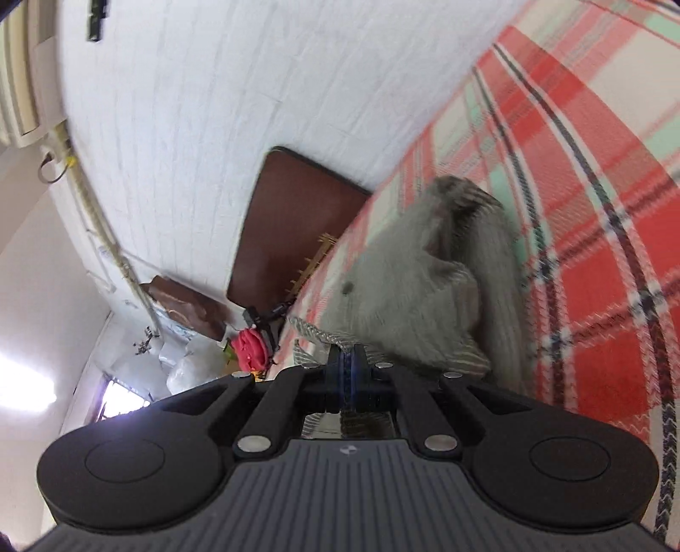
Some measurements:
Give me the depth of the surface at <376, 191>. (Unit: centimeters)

60.3 centimeters.

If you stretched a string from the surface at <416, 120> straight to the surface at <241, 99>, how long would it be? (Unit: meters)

0.345 meters.

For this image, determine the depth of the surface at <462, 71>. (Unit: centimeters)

41.2 centimeters.

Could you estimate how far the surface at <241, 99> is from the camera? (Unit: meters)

0.543 meters.

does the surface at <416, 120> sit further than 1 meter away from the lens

No.

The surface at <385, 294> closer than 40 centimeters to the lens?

Yes.

